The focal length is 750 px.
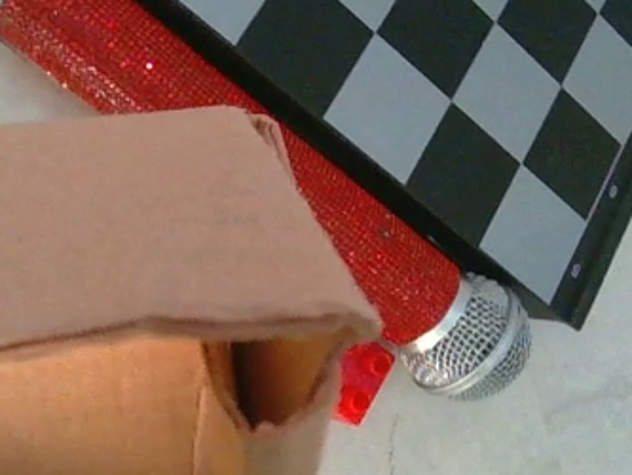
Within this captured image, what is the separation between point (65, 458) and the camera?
10.4 centimetres

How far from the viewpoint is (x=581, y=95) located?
1.060 feet

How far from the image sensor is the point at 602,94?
329mm

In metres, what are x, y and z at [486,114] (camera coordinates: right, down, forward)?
(0.065, -0.047, 0.298)

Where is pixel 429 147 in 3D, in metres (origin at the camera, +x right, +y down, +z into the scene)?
(0.042, -0.033, 0.285)

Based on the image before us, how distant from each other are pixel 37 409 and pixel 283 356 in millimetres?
55

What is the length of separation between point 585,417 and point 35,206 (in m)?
0.35

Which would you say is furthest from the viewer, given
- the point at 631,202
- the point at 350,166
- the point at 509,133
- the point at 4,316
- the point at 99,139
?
the point at 631,202

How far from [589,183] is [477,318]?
0.08 metres

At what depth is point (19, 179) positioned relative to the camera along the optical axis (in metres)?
0.07

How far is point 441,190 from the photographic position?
0.937 ft

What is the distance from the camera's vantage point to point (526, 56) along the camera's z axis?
12.23 inches

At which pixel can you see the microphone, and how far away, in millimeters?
(467, 335), 280 millimeters

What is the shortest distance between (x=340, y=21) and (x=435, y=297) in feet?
0.34

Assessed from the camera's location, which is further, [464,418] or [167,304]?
[464,418]

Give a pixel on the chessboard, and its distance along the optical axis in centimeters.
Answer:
(391, 12), 28.1 centimeters

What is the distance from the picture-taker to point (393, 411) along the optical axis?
0.32 metres

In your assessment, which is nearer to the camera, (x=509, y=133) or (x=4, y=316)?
(x=4, y=316)

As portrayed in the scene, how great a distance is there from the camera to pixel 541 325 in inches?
14.08
